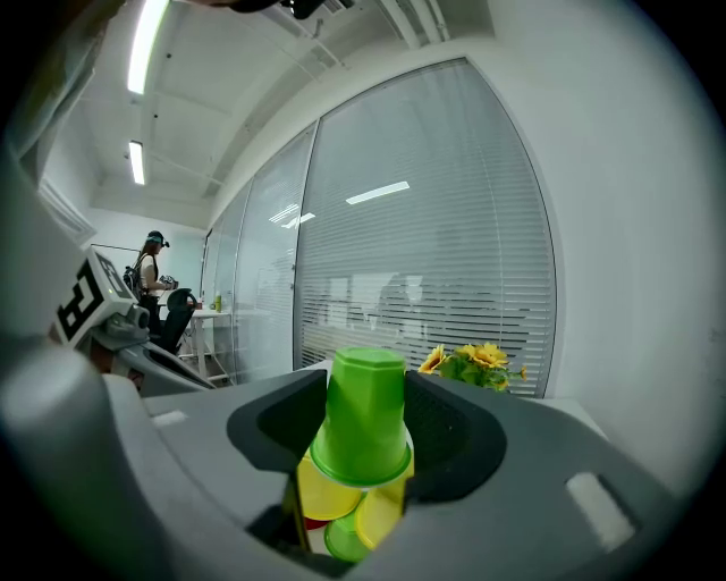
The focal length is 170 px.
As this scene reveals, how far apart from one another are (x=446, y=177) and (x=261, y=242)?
1284 millimetres

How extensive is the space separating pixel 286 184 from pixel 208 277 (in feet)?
9.081

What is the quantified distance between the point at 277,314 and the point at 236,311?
834mm

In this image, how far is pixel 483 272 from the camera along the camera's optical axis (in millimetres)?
451

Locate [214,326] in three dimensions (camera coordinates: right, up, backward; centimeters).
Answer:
(-215.7, -55.7, -196.0)

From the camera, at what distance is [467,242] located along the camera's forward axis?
480 mm

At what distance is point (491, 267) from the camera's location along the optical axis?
1.440 feet

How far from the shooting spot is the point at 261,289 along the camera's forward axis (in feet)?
3.659

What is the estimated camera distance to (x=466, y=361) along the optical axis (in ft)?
1.114

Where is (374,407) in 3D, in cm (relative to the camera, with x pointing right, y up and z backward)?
(0.6, -6.9, -8.5)

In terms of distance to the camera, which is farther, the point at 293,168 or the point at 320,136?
the point at 293,168

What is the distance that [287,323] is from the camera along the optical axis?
2.963 feet

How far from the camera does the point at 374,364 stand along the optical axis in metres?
0.094

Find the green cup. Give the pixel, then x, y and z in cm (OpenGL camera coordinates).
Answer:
(366, 414), at (0.1, -7.2, -8.3)

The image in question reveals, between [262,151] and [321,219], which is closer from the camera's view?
[321,219]

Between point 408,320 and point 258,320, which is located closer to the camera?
point 408,320

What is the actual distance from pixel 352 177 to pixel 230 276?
1.701m

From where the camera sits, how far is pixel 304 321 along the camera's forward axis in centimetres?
85.1
